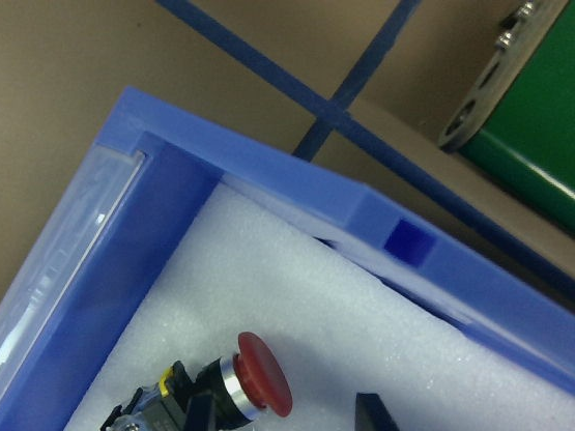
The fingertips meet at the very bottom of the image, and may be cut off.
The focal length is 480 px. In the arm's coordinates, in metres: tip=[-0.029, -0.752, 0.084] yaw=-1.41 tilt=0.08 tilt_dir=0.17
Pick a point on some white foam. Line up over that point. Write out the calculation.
White foam: pixel (347, 311)
Spot straight below the gripper: (278, 393)
Gap right in the picture ≈ 0.034 m
Gap up in the picture ≈ 0.026 m
Picture right, in the arm's axes = (cos(yaw), sin(yaw)) = (cos(-1.41), sin(-1.41)) = (0.160, -0.987)
Picture up, in the arm's axes = (-sin(yaw), cos(yaw)) = (0.987, 0.160)
Move = gap right × picture right + gap up × picture up = 0.034 × (0.160, -0.987) + 0.026 × (0.987, 0.160) = (0.031, -0.029) m
Goal = tip + move = (-0.029, -0.752) + (0.031, -0.029) = (0.002, -0.781) m
Length of the move = √(0.031² + (-0.029)²) = 0.042 m
Lined up before the move (within 0.02 m)? 0.042 ≥ 0.02, so no
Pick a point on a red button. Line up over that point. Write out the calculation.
Red button: pixel (229, 393)
Spot straight below the gripper: (278, 393)
Gap right in the picture ≈ -0.020 m
Gap up in the picture ≈ 0.001 m
Picture right, in the arm's axes = (cos(yaw), sin(yaw)) = (cos(-1.41), sin(-1.41)) = (0.160, -0.987)
Picture up, in the arm's axes = (-sin(yaw), cos(yaw)) = (0.987, 0.160)
Move = gap right × picture right + gap up × picture up = -0.020 × (0.160, -0.987) + 0.001 × (0.987, 0.160) = (-0.002, 0.020) m
Goal = tip + move = (-0.029, -0.752) + (-0.002, 0.020) = (-0.031, -0.732) m
Length of the move = √((-0.002)² + 0.020²) = 0.02010 m
Lined up before the move (within 0.02 m)? 0.02010 ≥ 0.02, so no
